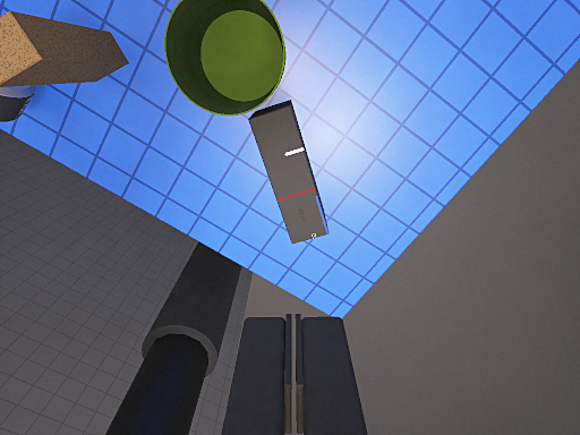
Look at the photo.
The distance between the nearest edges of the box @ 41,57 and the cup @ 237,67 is 6cm.
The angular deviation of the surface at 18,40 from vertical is 89 degrees.
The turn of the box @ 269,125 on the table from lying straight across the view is 72 degrees.
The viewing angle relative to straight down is 23 degrees.
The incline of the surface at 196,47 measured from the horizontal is 85 degrees.
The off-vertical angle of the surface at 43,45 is 0 degrees.
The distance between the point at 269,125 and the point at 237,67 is 7cm.
